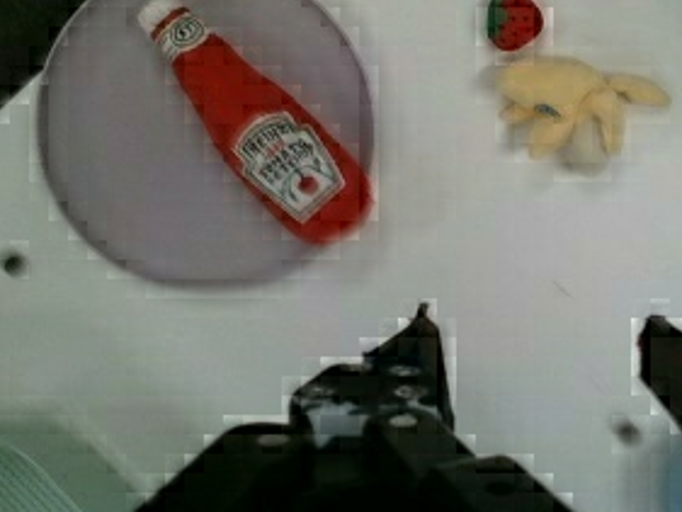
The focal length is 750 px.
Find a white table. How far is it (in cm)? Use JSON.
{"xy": [552, 231], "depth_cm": 56.0}
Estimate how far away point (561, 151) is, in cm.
56.0
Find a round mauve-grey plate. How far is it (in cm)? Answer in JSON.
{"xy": [103, 195], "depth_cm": 53.8}
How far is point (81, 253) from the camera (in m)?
0.549
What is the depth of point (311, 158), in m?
0.496
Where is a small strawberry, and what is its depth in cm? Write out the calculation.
Pixel: (513, 18)
Opposite edges: (486, 20), (542, 20)
Span in the image = 542 - 486 = 56 px
Physical span ≈ 4.0 cm
Depth = focal length · physical span / span in the image = 750 · 4.0 / 56 = 53.6 cm
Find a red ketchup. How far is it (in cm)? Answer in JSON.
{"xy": [256, 146], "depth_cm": 49.2}
